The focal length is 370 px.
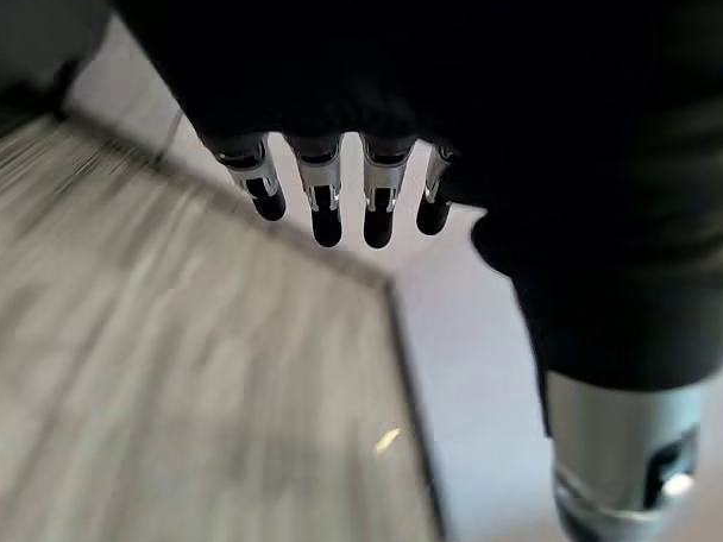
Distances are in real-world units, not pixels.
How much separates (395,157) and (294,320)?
0.787 metres

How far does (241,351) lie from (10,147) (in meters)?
0.568

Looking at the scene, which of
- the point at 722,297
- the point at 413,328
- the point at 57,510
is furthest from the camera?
the point at 413,328

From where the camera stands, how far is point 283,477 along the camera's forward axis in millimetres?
607

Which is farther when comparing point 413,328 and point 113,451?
point 413,328

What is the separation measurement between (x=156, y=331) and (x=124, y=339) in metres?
0.053

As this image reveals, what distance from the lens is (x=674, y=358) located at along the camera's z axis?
0.068 meters

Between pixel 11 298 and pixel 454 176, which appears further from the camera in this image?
pixel 11 298

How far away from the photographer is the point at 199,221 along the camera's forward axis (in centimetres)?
89.0

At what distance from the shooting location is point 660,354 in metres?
0.069

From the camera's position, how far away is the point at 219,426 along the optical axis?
0.596m

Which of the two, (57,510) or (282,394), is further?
(282,394)

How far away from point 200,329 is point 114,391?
0.185 meters

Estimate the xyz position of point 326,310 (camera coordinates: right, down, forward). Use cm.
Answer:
(-9.1, 10.3, 95.5)

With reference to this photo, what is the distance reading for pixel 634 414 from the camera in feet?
0.247

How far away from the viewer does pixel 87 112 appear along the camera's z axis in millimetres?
893

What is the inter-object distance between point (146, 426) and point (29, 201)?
452 mm

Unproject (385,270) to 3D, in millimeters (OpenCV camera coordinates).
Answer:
(79, -2, 1206)

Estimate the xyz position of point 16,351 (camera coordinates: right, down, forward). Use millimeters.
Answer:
(-460, 107, 494)

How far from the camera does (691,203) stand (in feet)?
0.188

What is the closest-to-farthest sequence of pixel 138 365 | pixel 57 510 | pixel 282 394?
1. pixel 57 510
2. pixel 138 365
3. pixel 282 394

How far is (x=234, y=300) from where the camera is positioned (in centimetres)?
80.2

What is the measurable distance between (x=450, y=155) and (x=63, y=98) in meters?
1.122
